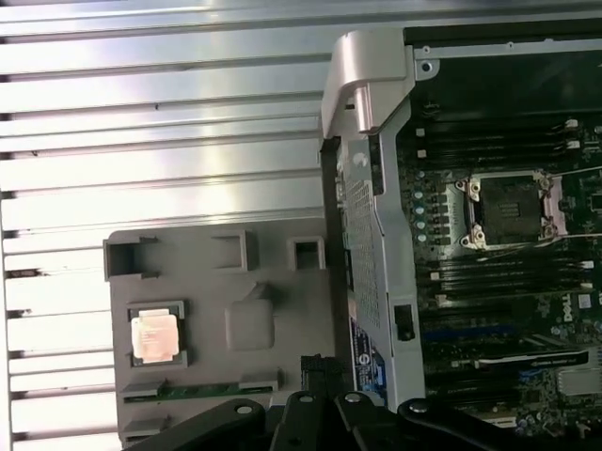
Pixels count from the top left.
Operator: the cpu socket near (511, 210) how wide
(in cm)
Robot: I'd put it at 9.1cm.
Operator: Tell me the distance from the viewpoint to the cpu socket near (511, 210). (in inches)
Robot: 14.3in.
